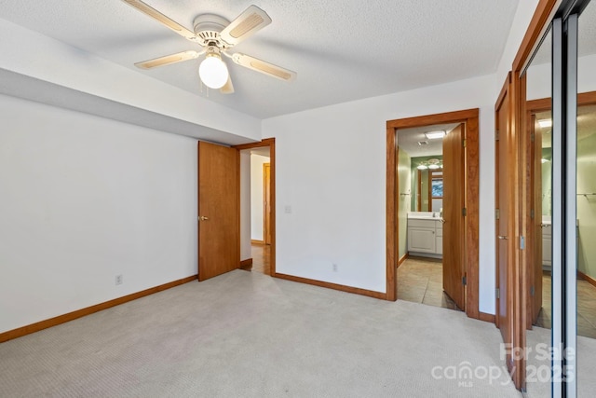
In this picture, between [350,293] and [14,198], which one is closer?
[14,198]

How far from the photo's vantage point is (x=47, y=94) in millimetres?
2203

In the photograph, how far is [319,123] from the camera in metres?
3.55

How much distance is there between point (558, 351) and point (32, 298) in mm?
3752

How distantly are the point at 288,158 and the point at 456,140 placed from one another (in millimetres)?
2118

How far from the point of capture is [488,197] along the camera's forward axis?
2.59 m

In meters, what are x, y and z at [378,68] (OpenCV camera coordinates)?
(0.75, -1.21, 2.44)

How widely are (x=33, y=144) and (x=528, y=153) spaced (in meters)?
3.82

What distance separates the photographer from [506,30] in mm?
1868

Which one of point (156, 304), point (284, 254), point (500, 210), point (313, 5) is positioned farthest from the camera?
point (284, 254)

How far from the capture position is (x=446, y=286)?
328 centimetres

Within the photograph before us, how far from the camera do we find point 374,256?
10.4ft

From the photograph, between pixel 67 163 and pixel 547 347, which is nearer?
pixel 547 347

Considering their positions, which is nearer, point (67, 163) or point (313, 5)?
point (313, 5)

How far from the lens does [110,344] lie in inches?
85.0

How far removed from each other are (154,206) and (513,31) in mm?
3870

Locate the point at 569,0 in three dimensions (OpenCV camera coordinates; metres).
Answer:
(1.05, -0.77, 1.02)

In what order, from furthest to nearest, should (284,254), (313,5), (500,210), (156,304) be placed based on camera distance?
(284,254) → (156,304) → (500,210) → (313,5)

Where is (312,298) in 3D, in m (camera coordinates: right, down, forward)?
(0.17, 1.19, 3.13)

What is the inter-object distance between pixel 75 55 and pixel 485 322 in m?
4.31

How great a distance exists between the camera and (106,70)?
2275mm

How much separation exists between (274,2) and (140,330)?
283 centimetres

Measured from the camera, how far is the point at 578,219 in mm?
1020
